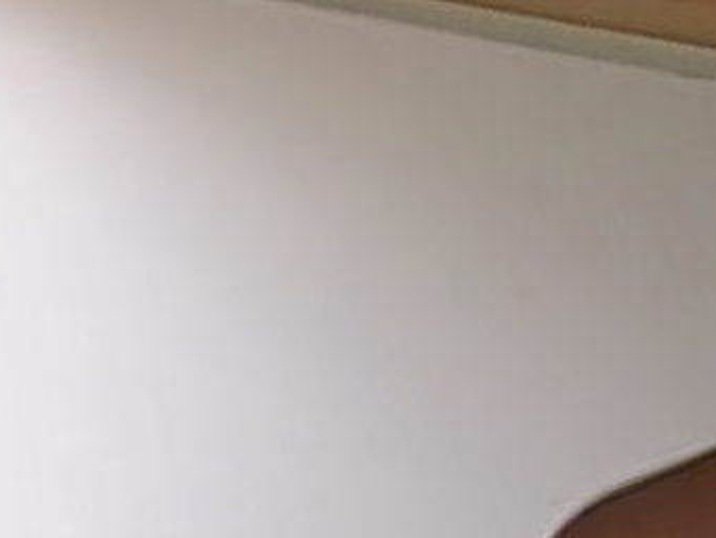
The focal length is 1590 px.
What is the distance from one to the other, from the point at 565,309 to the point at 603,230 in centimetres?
3.3

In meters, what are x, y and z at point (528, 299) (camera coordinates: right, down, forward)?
(0.052, 0.009, 0.485)

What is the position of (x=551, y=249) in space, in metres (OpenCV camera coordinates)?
(0.058, -0.006, 0.473)

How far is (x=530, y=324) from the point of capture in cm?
49.2

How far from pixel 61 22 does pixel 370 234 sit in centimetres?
11.1

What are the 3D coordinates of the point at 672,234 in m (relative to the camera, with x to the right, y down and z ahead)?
(0.092, -0.010, 0.463)

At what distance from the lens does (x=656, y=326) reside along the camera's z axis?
485mm

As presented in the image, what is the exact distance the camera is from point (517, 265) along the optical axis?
0.478 meters

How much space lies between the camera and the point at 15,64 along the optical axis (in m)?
0.441

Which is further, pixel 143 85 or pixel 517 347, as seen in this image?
pixel 517 347

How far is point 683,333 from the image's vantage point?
483 millimetres

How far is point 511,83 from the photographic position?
0.443 meters

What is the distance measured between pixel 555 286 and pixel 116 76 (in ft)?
0.475

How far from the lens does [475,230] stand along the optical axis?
1.548 ft

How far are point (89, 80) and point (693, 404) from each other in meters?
0.210

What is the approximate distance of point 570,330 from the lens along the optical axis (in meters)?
0.492

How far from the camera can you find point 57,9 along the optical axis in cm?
42.7
